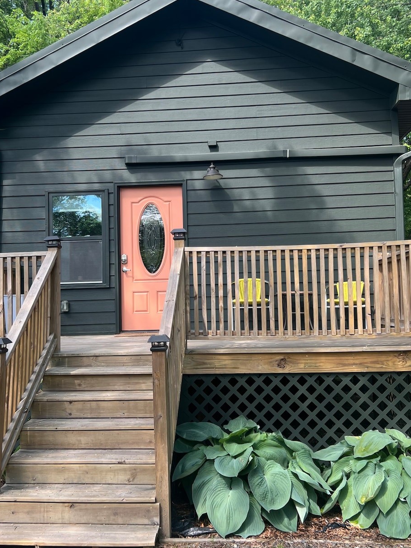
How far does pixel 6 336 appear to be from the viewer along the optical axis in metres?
4.46

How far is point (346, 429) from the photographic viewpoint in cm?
481

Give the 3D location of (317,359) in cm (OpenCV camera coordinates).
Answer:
(101, 78, 481)

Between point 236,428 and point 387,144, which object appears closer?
point 236,428

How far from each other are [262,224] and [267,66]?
2089 mm

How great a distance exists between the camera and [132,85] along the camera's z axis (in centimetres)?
692

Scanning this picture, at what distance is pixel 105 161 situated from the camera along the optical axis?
22.6 feet

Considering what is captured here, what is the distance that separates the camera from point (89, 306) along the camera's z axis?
680 cm

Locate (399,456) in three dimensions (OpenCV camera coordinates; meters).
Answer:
(1.49, 1.40, 4.12)

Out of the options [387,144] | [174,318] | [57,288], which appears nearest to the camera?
[174,318]

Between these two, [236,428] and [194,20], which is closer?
[236,428]

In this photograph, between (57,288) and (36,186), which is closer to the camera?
(57,288)

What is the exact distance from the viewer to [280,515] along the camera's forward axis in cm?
374

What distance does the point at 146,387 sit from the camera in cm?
443

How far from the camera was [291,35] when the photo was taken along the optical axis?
629cm

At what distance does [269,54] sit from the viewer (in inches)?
269

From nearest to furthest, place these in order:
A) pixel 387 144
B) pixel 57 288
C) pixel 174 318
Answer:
1. pixel 174 318
2. pixel 57 288
3. pixel 387 144

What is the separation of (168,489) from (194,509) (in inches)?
26.4

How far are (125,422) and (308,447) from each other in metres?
1.53

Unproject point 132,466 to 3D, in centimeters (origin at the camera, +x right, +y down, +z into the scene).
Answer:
(-52, 137, 376)

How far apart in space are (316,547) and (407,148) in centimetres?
535

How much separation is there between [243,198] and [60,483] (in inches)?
165

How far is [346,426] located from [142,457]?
2543 millimetres
